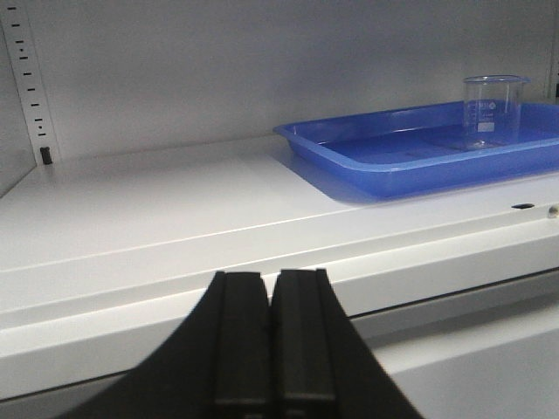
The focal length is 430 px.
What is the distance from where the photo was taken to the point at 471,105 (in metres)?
0.466

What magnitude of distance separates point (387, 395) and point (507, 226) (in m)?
0.262

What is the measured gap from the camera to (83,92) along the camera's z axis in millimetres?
581

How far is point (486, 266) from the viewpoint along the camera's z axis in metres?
0.264

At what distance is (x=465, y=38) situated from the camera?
0.714m

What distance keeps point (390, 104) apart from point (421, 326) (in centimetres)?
50.2

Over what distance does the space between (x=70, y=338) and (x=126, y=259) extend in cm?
7.1

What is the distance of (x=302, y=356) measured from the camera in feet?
0.256

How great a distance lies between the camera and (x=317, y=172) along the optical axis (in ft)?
1.402

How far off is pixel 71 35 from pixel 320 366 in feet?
1.964

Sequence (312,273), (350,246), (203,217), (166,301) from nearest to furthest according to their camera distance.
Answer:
(312,273), (166,301), (350,246), (203,217)

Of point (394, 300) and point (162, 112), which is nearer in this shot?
point (394, 300)

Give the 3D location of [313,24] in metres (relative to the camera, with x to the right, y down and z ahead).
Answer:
(0.064, -0.246, 0.639)

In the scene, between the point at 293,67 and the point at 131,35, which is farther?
the point at 293,67

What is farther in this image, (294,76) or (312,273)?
(294,76)

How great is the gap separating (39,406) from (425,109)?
0.543 meters

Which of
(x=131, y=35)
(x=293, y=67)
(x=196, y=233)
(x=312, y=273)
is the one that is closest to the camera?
(x=312, y=273)

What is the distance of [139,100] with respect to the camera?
1.975ft

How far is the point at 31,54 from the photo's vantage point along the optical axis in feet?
1.818

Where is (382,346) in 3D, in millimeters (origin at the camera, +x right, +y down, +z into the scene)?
(68, 95, 262)

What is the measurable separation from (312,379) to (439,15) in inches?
29.15

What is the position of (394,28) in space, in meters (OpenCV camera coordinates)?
(0.194, -0.253, 0.675)

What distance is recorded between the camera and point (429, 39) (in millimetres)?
696
